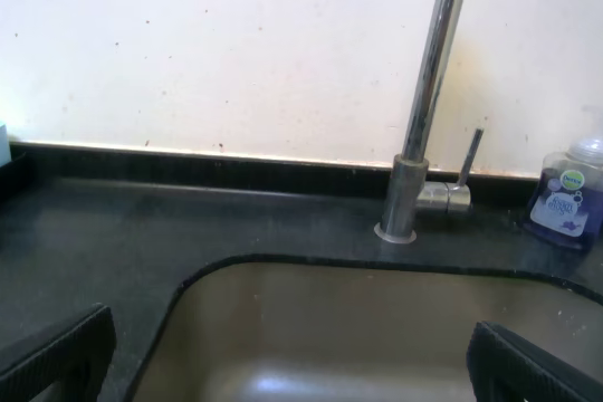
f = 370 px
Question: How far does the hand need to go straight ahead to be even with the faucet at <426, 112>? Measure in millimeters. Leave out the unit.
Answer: 292

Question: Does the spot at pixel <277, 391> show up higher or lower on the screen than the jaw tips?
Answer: lower

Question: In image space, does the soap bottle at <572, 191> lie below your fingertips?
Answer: no

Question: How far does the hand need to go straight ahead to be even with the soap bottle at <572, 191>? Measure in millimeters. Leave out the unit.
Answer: 303

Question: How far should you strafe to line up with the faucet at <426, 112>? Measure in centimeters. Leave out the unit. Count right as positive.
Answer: 12.7

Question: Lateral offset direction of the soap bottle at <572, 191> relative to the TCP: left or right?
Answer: right

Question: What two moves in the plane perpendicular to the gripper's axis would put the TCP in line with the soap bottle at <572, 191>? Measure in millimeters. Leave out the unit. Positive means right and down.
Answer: (311, 104)

